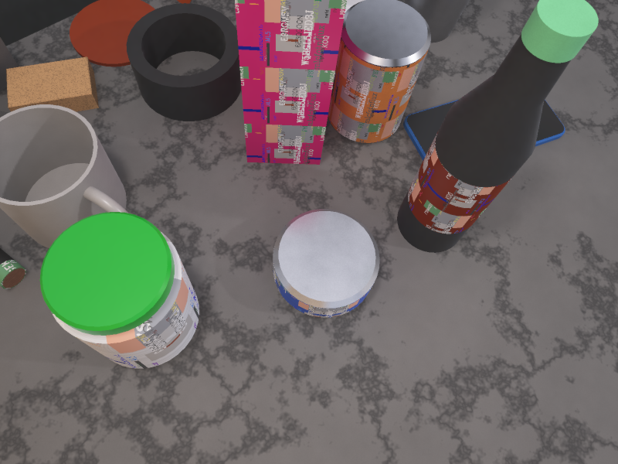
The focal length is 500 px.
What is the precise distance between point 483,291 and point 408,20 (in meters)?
0.232

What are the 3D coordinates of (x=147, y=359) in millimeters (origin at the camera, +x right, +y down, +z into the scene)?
(-114, 89, 351)

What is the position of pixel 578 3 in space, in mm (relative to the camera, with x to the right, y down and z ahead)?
(133, -112, 246)

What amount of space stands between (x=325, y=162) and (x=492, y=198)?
16.6 centimetres

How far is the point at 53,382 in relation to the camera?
0.372 m

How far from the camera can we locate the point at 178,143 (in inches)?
18.41

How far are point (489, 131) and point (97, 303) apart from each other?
9.86 inches

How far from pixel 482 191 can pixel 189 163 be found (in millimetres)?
260

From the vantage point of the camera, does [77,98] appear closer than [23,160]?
No

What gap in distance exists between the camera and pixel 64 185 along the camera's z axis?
436 millimetres

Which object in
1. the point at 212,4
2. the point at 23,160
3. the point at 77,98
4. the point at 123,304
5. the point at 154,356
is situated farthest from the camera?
the point at 212,4

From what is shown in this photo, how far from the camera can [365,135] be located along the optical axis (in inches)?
18.35

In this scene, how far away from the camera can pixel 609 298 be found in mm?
432

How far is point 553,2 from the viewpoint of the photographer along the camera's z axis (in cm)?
24.5

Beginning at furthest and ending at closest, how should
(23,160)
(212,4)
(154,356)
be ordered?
1. (212,4)
2. (23,160)
3. (154,356)

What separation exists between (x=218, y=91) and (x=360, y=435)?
12.46 inches

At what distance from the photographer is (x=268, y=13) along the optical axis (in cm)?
31.0

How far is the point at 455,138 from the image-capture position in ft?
1.039

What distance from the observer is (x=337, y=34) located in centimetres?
32.6

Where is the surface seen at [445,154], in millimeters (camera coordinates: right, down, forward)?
(90, -52, 331)

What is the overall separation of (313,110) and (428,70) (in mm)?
194

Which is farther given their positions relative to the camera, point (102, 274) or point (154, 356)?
point (154, 356)
